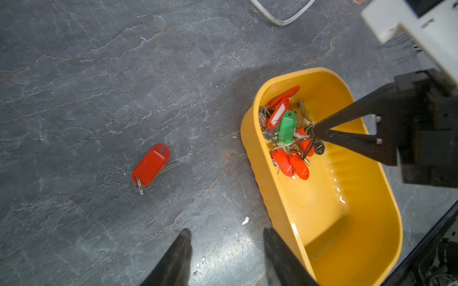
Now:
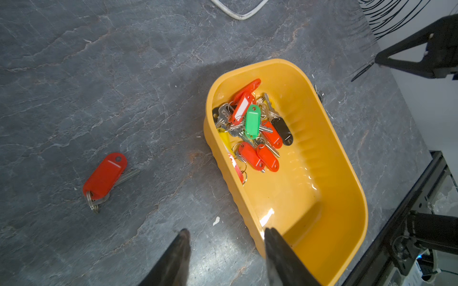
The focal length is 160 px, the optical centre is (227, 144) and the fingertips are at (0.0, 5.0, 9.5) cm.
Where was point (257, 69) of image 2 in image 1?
[300, 77]
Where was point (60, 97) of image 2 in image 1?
[118, 88]
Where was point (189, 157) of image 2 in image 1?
[224, 156]
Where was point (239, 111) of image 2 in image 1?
[275, 116]
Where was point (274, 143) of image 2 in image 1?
[305, 151]
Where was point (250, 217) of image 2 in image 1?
[288, 221]
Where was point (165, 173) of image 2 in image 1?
[202, 169]
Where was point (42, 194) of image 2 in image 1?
[97, 175]
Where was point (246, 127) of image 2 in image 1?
[281, 132]
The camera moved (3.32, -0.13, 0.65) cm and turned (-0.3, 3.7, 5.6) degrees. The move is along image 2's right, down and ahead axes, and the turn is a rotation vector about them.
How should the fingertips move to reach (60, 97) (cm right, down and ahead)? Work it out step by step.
Match in image 1: (118, 88)
Lens distortion: small
Corrected for the turn = (118, 88) rotated by (0.3, -3.7, -5.6) degrees = (97, 96)
Disparity in x = 97 - 60 = 37 px
Pixels from centre = 97 - 227 = -130 px
Depth = (focal length * move right - pixels from centre * move ahead) / disparity = (160 * 3.32 - (-130) * 0.65) / 37 = (531.2 - (-84.5)) / 37 = 615.7 / 37 = 16.6 cm
Right of the camera ~ -17.3 cm
Down from the camera ~ -4.6 cm
From the fingertips = (right, down, depth) - fingertips = (-17.3, -4.6, 16.6) - (0.0, 5.0, 9.5) = (-17.3, -9.6, 7.1) cm
Is that point where the fingertips would close? no
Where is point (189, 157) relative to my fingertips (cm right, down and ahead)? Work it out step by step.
Match in image 1: (224, 156)
Lens distortion: small
Corrected for the turn = (224, 156) rotated by (0.3, -3.7, -5.6) degrees = (215, 156)
Disparity in x = 215 - 189 = 26 px
Pixels from centre = 215 - 227 = -12 px
Depth = (focal length * move right - pixels from centre * move ahead) / disparity = (160 * 3.32 - (-12) * 0.65) / 26 = (531.2 - (-7.8)) / 26 = 539 / 26 = 20.7 cm
Right of the camera = (x - centre x) * depth / focal length = (189 - 227) * 20.7 / 160 = -4.9 cm
Down from the camera = (y - centre y) * depth / focal length = (157 - 144) * 20.7 / 160 = 1.7 cm
From the fingertips = (right, down, depth) - fingertips = (-4.9, 1.7, 20.7) - (0.0, 5.0, 9.5) = (-4.9, -3.3, 11.2) cm
Is that point where the fingertips would close? no
